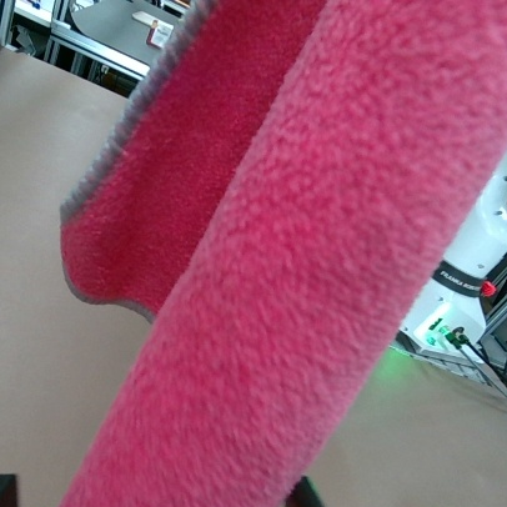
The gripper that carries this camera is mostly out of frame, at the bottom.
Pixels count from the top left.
Determine how far the end effector tips are from the pink towel seen at <400, 105>. A rough figure will do.
Roughly 13 centimeters

